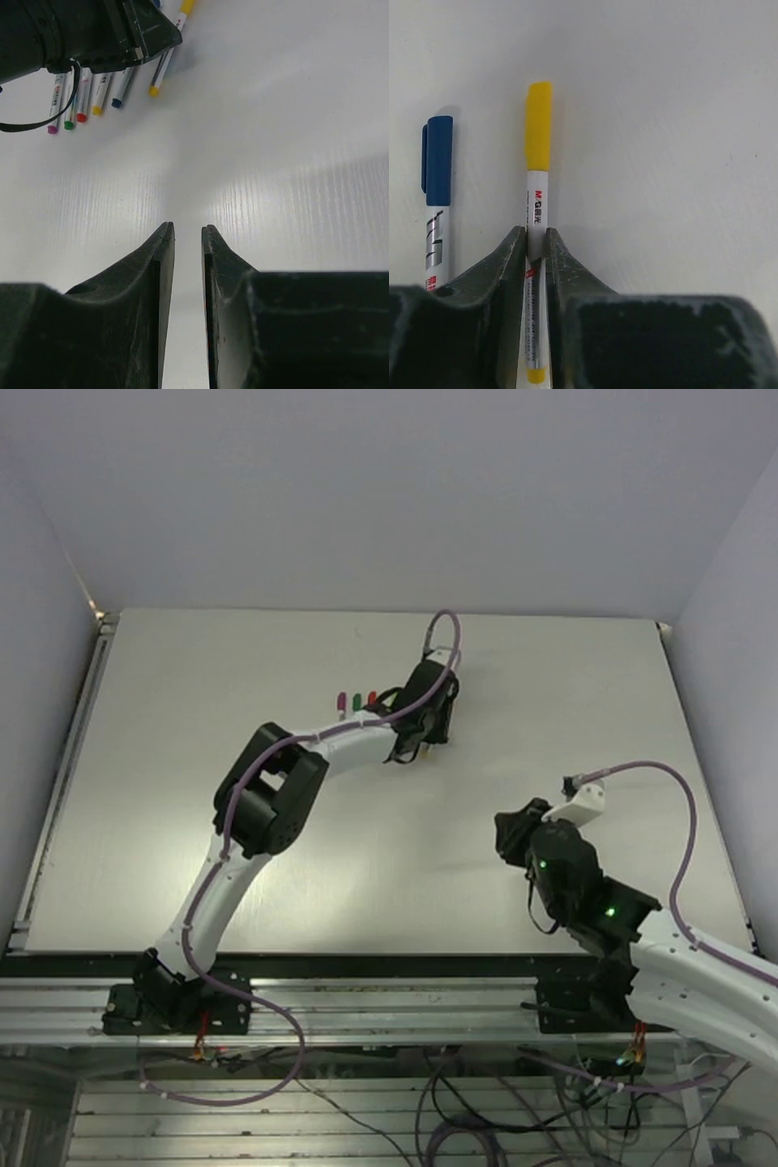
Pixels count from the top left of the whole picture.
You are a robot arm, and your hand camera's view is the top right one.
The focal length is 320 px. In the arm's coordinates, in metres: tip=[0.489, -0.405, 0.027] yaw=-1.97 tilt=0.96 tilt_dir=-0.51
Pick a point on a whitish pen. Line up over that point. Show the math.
Whitish pen: pixel (536, 203)
Spot straight below the gripper: (549, 236)
Error right in the picture: about -0.008 m
Error up in the picture: about 0.015 m
Picture right, in the arm's axes = (cos(yaw), sin(yaw)) = (cos(-1.97), sin(-1.97)) = (-0.389, -0.921)
Picture up, in the arm's axes = (-sin(yaw), cos(yaw)) = (0.921, -0.389)
Move = error right * picture right + error up * picture up = -0.008 * (-0.389, -0.921) + 0.015 * (0.921, -0.389) = (0.017, 0.002) m
Goal = tip + move = (0.489, -0.405) + (0.017, 0.002) = (0.506, -0.403) m
Distance to move = sqrt(0.017^2 + 0.002^2) = 0.017 m
Lined up before moving (within 0.02 m)? 0.017 < 0.02, so yes
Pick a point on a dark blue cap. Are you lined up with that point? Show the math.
Dark blue cap: pixel (438, 158)
Spot straight below the gripper: (549, 236)
Error right in the picture: about -0.053 m
Error up in the picture: about 0.035 m
Picture right, in the arm's axes = (cos(yaw), sin(yaw)) = (cos(-1.97), sin(-1.97)) = (-0.389, -0.921)
Picture up, in the arm's axes = (-sin(yaw), cos(yaw)) = (0.921, -0.389)
Move = error right * picture right + error up * picture up = -0.053 * (-0.389, -0.921) + 0.035 * (0.921, -0.389) = (0.053, 0.035) m
Goal = tip + move = (0.489, -0.405) + (0.053, 0.035) = (0.542, -0.370) m
Distance to move = sqrt(0.053^2 + 0.035^2) = 0.064 m
Lined up (within 0.02 m)? 0.064 >= 0.02, so no
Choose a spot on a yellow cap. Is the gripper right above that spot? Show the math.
Yellow cap: pixel (538, 125)
Spot straight below the gripper: (549, 236)
Error right in the picture: about -0.007 m
Error up in the picture: about 0.052 m
Picture right, in the arm's axes = (cos(yaw), sin(yaw)) = (cos(-1.97), sin(-1.97)) = (-0.389, -0.921)
Picture up, in the arm's axes = (-sin(yaw), cos(yaw)) = (0.921, -0.389)
Move = error right * picture right + error up * picture up = -0.007 * (-0.389, -0.921) + 0.052 * (0.921, -0.389) = (0.051, -0.014) m
Goal = tip + move = (0.489, -0.405) + (0.051, -0.014) = (0.540, -0.419) m
Distance to move = sqrt(0.051^2 + (-0.014)^2) = 0.053 m
Lined up (within 0.02 m)? 0.053 >= 0.02, so no
